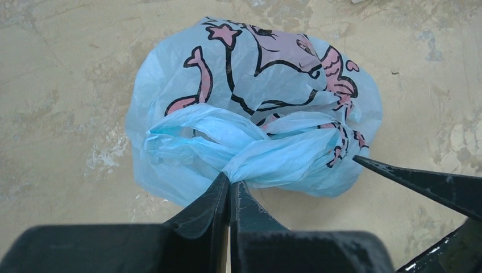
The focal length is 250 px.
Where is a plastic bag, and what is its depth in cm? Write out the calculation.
Position in the image: (250, 85)
Edges: (131, 98), (370, 144)
Size in the image = √((370 - 131)² + (144 - 98)²) = 243 px
Actual size ≈ 22.5 cm
Distance = focal length · actual size / size in the image = 250 · 22.5 / 243 = 23.1 cm
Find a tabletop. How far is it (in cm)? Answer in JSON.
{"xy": [62, 85], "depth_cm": 34.6}
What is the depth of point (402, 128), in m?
0.38
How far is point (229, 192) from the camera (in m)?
0.12
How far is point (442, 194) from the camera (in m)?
0.13
